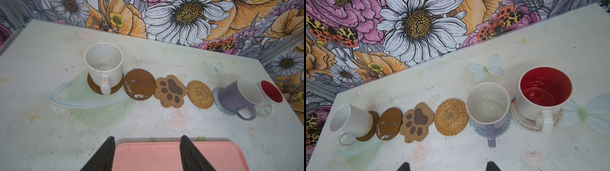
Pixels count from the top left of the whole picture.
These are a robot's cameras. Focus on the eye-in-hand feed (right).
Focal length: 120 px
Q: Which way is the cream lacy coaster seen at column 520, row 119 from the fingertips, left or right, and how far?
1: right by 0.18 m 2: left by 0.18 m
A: 1
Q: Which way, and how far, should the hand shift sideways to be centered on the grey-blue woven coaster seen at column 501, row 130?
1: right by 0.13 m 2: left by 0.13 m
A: 1
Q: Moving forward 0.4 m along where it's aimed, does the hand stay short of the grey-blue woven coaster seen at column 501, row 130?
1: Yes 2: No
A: 2
